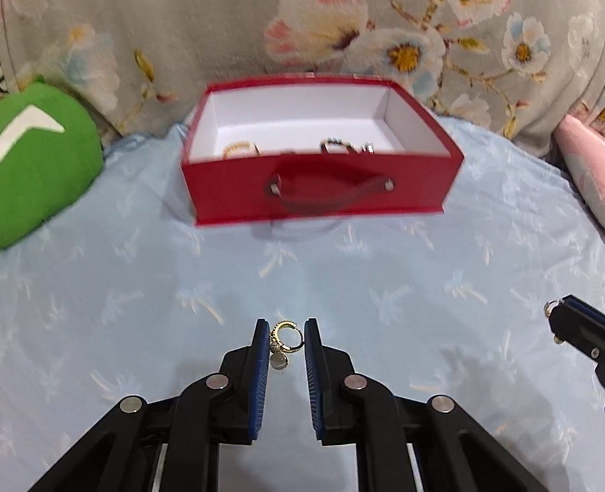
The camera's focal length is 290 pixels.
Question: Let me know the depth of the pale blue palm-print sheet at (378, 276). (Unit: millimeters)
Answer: about 279 mm

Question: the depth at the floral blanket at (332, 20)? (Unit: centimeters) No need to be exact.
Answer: about 37 cm

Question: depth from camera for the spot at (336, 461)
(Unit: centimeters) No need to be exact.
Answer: about 15 cm

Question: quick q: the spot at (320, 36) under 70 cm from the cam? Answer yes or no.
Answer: yes

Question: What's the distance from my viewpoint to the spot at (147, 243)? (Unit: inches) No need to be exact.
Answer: about 12 in

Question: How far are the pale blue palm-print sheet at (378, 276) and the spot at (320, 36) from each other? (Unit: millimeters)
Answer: about 411 mm

